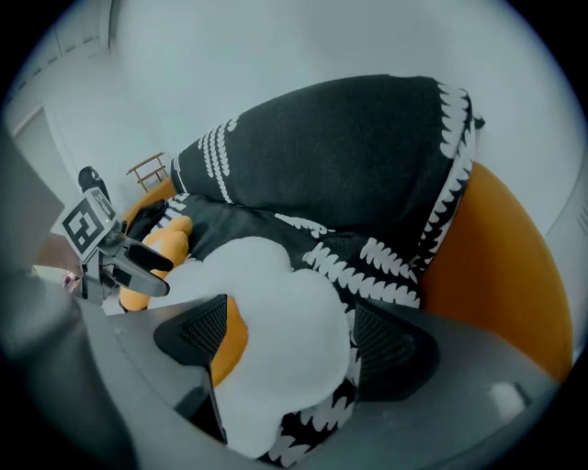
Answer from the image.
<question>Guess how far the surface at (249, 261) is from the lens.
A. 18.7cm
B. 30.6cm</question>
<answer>A</answer>
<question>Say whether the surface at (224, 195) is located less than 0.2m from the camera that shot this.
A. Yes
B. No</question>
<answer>B</answer>
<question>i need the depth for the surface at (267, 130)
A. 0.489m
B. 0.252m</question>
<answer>B</answer>
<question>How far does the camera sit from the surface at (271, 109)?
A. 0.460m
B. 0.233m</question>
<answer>B</answer>
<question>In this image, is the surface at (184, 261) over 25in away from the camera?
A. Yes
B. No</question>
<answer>B</answer>
